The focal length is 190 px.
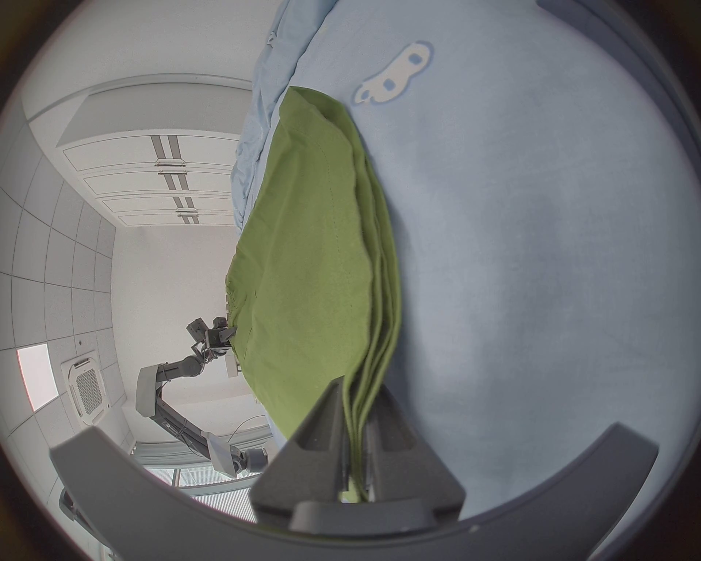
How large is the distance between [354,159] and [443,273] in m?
0.07

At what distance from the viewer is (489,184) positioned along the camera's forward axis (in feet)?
0.14

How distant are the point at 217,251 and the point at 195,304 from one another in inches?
37.43

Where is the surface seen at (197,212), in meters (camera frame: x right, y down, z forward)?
(-1.664, -0.756, 1.656)

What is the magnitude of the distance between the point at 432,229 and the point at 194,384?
4.04 meters

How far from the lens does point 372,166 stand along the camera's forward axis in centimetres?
8.3

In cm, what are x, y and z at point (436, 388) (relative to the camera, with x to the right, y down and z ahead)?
(3.2, 3.9, 6.1)

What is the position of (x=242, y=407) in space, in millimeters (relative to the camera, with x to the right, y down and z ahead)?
(-2020, 2383, 2880)

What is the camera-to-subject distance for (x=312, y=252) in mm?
120

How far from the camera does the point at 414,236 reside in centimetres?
7.0

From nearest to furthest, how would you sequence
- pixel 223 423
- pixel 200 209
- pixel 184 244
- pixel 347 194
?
pixel 347 194 < pixel 200 209 < pixel 184 244 < pixel 223 423

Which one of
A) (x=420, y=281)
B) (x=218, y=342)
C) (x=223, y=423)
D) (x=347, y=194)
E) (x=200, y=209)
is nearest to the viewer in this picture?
(x=420, y=281)

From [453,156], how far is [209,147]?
1.52m

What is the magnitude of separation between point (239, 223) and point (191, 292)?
7.445 feet

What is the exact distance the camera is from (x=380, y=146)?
3.10 inches

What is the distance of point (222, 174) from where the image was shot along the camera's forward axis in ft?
3.93

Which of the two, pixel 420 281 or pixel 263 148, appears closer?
pixel 420 281

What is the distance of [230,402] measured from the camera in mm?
2769

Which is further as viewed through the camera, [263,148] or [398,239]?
[263,148]

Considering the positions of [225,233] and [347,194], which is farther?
[225,233]

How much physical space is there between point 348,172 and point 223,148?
1.45m

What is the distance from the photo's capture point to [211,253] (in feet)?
7.69

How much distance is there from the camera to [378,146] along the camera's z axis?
8.0cm
